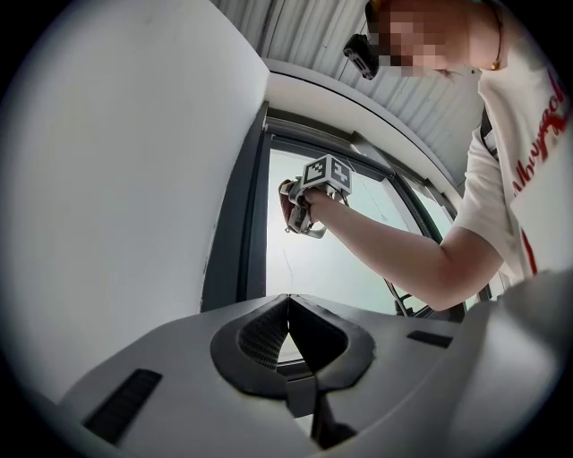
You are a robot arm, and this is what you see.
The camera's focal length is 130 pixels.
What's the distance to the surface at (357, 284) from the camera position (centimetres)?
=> Looks like 33.3 centimetres.
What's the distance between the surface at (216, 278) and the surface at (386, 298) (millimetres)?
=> roughly 462 millimetres
